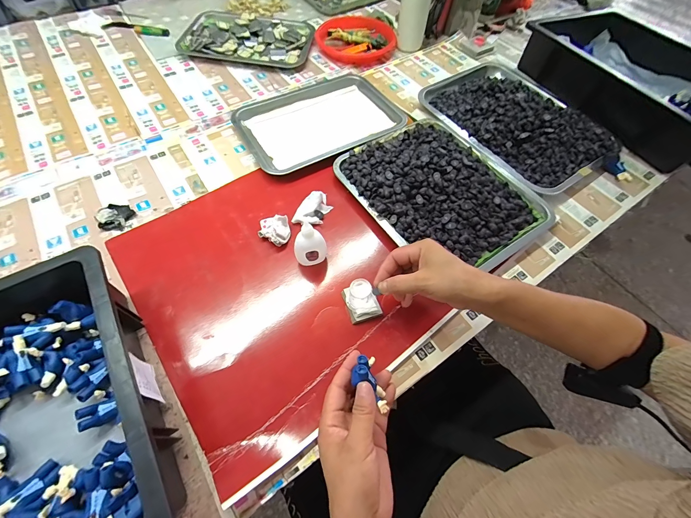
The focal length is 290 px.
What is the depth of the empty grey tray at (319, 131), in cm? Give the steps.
Endpoints: (246, 147), (382, 95)
Physical span ≈ 30.1 cm
Apparent span = √((382 - 246)² + (147 - 95)²) = 146 px
Depth = focal length · physical span / apparent span = 290 · 30.1 / 146 = 59.8 cm
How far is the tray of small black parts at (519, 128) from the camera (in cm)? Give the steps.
Endpoints: (419, 93), (619, 157)
Physical span ≈ 43.1 cm
Apparent span = √((619 - 419)² + (157 - 93)²) = 210 px
Depth = focal length · physical span / apparent span = 290 · 43.1 / 210 = 59.5 cm
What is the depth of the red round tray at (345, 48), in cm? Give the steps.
Endpoints: (314, 40), (397, 40)
Physical span ≈ 21.6 cm
Apparent span = 397 - 314 = 83 px
Depth = focal length · physical span / apparent span = 290 · 21.6 / 83 = 75.5 cm
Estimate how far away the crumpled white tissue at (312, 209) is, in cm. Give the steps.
Endpoints: (319, 190), (296, 223)
Physical span ≈ 6.6 cm
Apparent span = √((319 - 296)² + (223 - 190)²) = 40 px
Depth = focal length · physical span / apparent span = 290 · 6.6 / 40 = 47.9 cm
